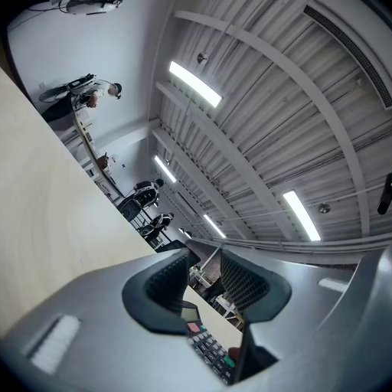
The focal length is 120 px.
Q1. Depth estimate for the spot at column 232, row 131, please. [m] Digits only.
A1. 2.10

Q2. depth from camera for the spot at column 159, row 92
[m] Digits only.
A2. 2.51

Q3. depth from camera for the spot at column 274, row 191
[m] Digits only.
A3. 2.24

Q4. Tell me the distance from the camera to the spot at column 129, row 126. [m] Digits only.
A4. 2.96

